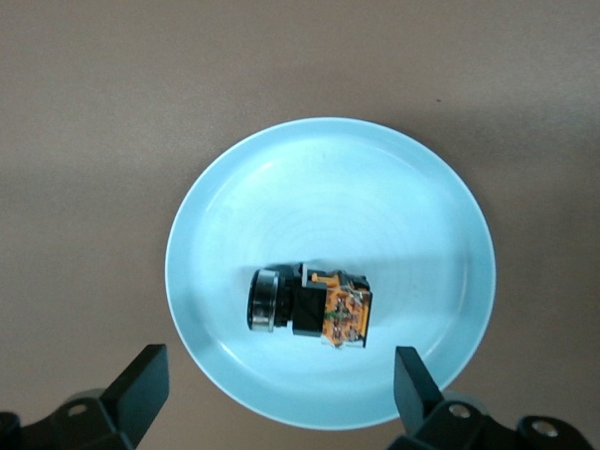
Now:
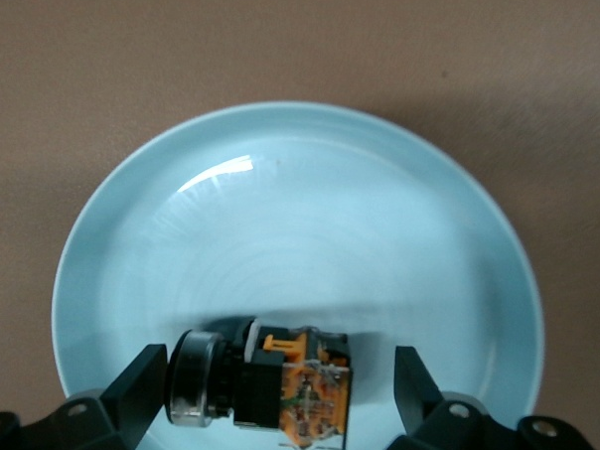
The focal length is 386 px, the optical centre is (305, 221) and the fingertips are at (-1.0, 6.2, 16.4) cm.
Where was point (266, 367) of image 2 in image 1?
[315, 290]
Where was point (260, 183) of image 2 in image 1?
[310, 169]
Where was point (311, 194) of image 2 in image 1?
[345, 178]
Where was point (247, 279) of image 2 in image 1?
[298, 236]
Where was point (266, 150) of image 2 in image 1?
[316, 147]
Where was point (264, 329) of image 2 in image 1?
[310, 270]
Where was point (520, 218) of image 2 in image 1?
[486, 199]
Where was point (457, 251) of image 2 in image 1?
[443, 221]
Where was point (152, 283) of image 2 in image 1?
[230, 238]
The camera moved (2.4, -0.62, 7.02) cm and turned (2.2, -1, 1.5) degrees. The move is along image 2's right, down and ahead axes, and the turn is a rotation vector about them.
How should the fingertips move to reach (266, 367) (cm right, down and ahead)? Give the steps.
Match in image 1: (315, 290)
Lens distortion: small
Corrected for the turn = (315, 290) rotated by (-2.2, 1, -1.5) degrees = (324, 305)
Disparity in y = 305 - 367 = -62 px
Pixels from centre = 305 - 221 = 84 px
Depth = (focal length · move down - pixels from centre · move ahead) / disparity = (386 · (-0.62) - 84 · 7.02) / (-62) = (-239.32 - 589.68) / (-62) = -829 / (-62) = 13.4 cm
Right of the camera = (x - centre x) · depth / focal length = (266 - 305) · 13.4 / 386 = -1.4 cm
Down from the camera = (y - centre y) · depth / focal length = (367 - 221) · 13.4 / 386 = 5.1 cm
Offset = (right, down, depth) - fingertips = (-1.4, 5.1, 13.4) - (-1.0, 6.2, 16.4) = (-0.4, -1.1, -3.0) cm
Between the fingers? maybe
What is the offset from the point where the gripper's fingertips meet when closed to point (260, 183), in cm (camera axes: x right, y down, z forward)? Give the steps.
Match in image 1: (310, 169)
Lens distortion: small
Corrected for the turn = (310, 169) rotated by (-2.2, 1, -1.5) degrees = (316, 184)
Disparity in x = 316 - 260 = 56 px
Pixels from centre = 316 - 305 = 11 px
Depth = (focal length · move right - pixels from centre · move ahead) / disparity = (386 · 2.4 - 11 · 7.02) / 56 = (926.4 - 77.22) / 56 = 849.18 / 56 = 15.2 cm
Right of the camera = (x - centre x) · depth / focal length = (260 - 305) · 15.2 / 386 = -1.8 cm
Down from the camera = (y - centre y) · depth / focal length = (183 - 221) · 15.2 / 386 = -1.5 cm
Offset = (right, down, depth) - fingertips = (-1.8, -1.5, 15.2) - (-1.0, 6.2, 16.4) = (-0.8, -7.7, -1.2) cm
Between the fingers? no
